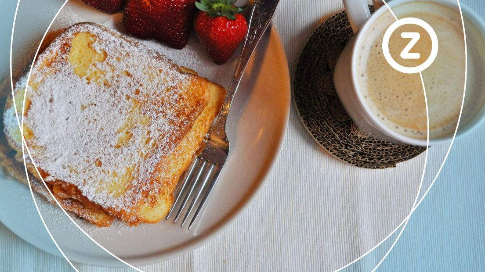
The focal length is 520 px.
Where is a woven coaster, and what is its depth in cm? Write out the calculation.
Position in the image: (331, 107)
Edge pixels: (309, 40), (368, 168)
Span in the image = sqrt((368 - 309)**2 + (168 - 40)**2) = 141 px
True span ~ 9.0 cm
Depth = focal length * true span / span in the image = 520 * 9.0 / 141 = 33.2 cm
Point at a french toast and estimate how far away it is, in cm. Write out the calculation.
Position in the image: (110, 123)
Edge pixels: (33, 73), (182, 172)
Span in the image = sqrt((182 - 33)**2 + (172 - 73)**2) = 179 px
True span ~ 10.6 cm
Depth = focal length * true span / span in the image = 520 * 10.6 / 179 = 30.8 cm
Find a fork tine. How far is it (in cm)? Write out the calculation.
Position in the image: (206, 195)
Edge pixels: (189, 229), (220, 167)
Span in the image = sqrt((220 - 189)**2 + (229 - 167)**2) = 69 px
True span ~ 4.3 cm
Depth = focal length * true span / span in the image = 520 * 4.3 / 69 = 32.4 cm
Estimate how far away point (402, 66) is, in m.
0.263
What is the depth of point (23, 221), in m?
0.322
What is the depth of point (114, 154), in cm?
30.4
